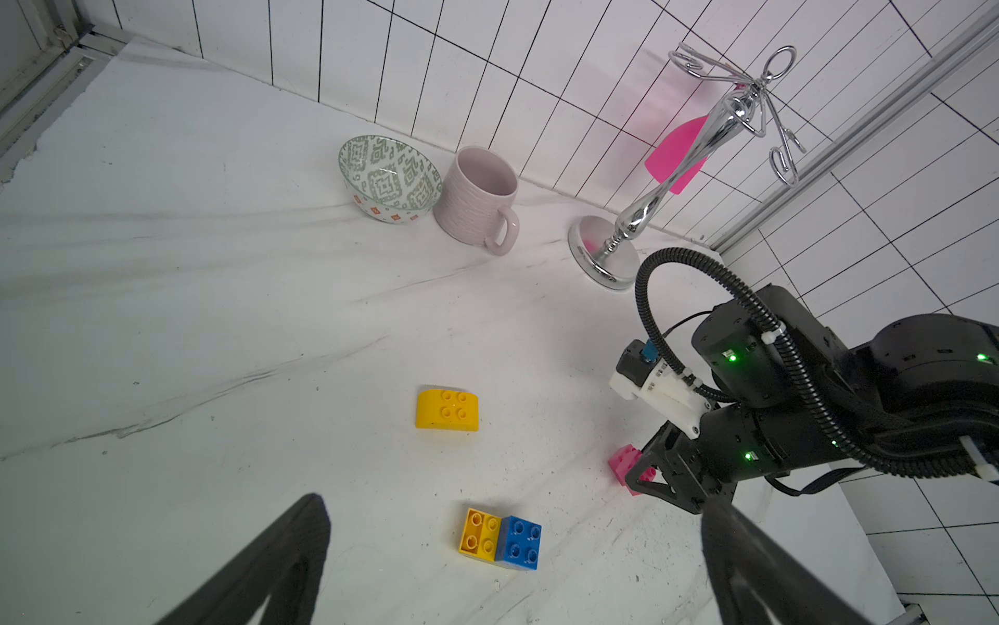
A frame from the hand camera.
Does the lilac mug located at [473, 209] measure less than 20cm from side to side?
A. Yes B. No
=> A
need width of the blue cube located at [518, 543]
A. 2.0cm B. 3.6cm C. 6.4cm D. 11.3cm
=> B
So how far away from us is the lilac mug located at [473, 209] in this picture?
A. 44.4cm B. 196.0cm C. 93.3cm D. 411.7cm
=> A
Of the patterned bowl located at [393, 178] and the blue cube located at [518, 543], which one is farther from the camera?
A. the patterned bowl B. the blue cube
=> A
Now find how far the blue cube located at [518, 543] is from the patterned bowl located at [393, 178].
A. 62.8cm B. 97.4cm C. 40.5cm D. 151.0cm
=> C
